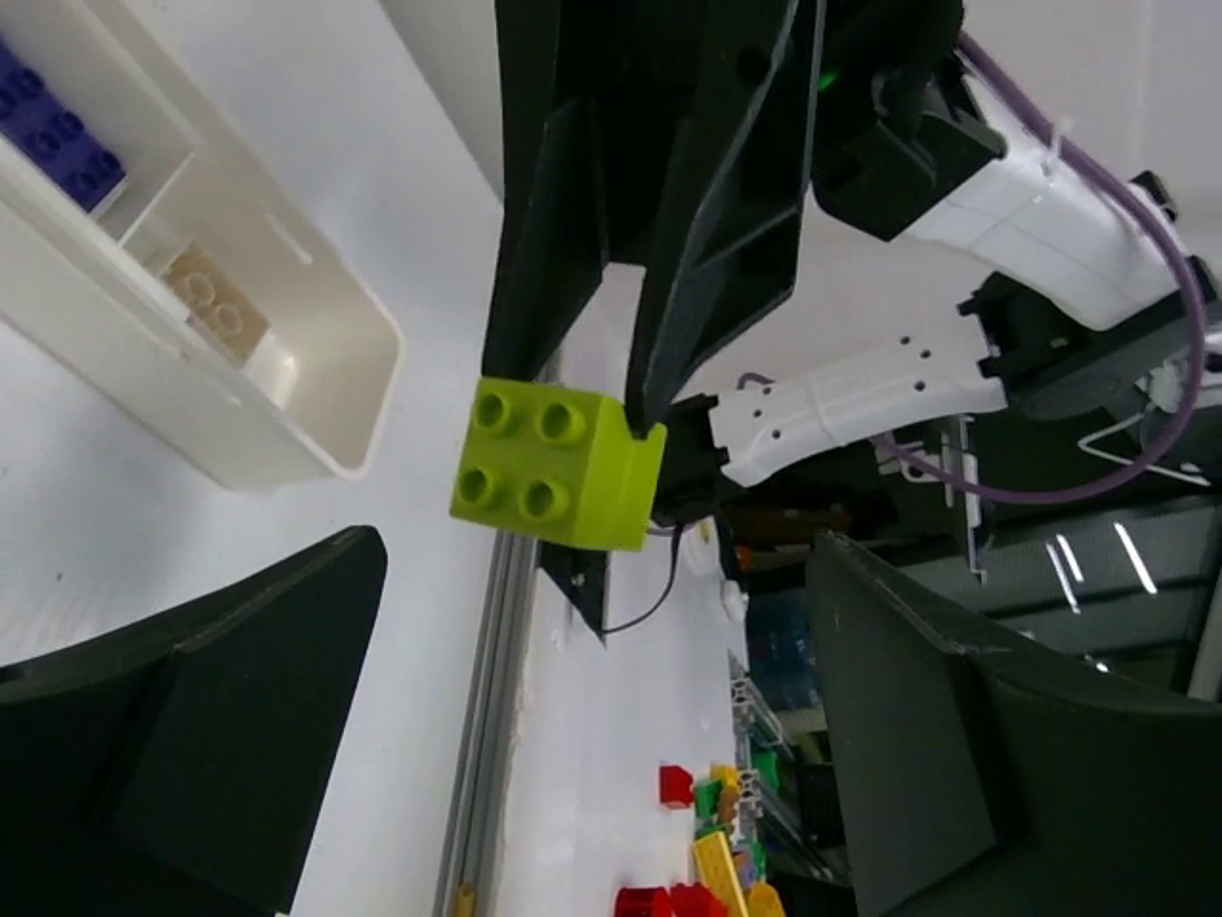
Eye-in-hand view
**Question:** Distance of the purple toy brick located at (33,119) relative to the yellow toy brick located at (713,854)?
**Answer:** Around 0.734 meters.

